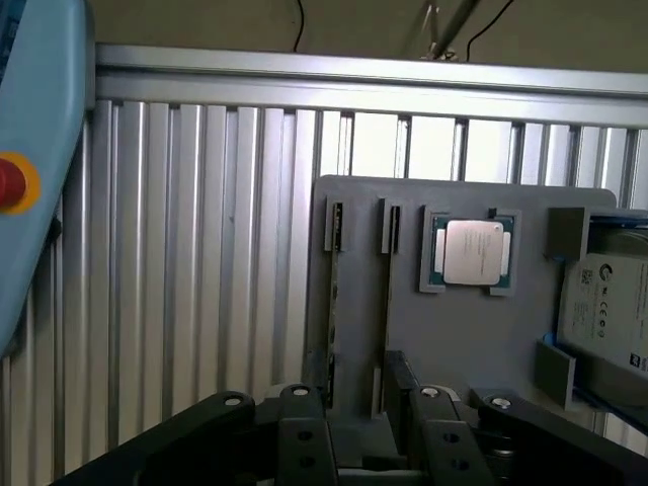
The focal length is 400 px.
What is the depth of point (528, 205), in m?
0.271
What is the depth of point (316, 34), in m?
1.080
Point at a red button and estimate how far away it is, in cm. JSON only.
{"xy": [14, 189], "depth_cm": 22.6}
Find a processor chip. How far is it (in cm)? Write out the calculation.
Position in the image: (473, 252)
Endpoints: (475, 220), (475, 285)
Size in pixels = 285 - 220 = 65 px
Physical size ≈ 4.3 cm
Depth = focal length · physical size / size in pixels = 400 · 4.3 / 65 = 26.5 cm
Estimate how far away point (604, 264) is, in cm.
22.9
